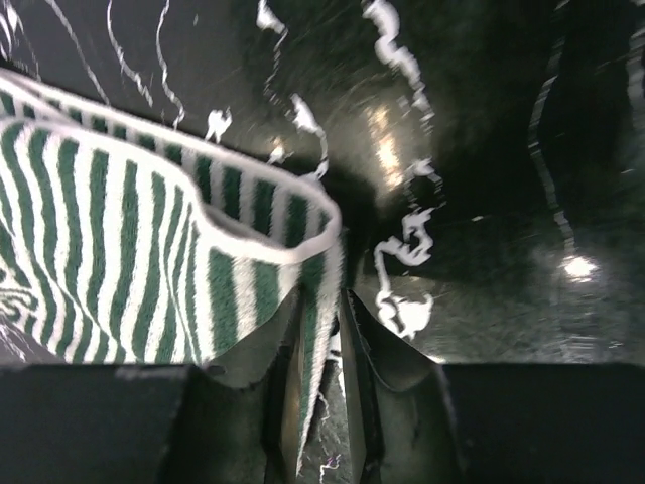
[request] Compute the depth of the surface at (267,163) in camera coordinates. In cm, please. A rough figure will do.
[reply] 16 centimetres.
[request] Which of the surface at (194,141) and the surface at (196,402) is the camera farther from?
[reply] The surface at (194,141).
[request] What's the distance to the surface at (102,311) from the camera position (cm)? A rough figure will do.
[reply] 22 centimetres.
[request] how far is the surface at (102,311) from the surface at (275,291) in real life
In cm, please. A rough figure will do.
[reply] 14 centimetres.
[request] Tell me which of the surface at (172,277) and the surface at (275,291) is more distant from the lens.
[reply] The surface at (172,277).
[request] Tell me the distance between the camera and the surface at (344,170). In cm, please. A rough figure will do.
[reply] 14 centimetres.
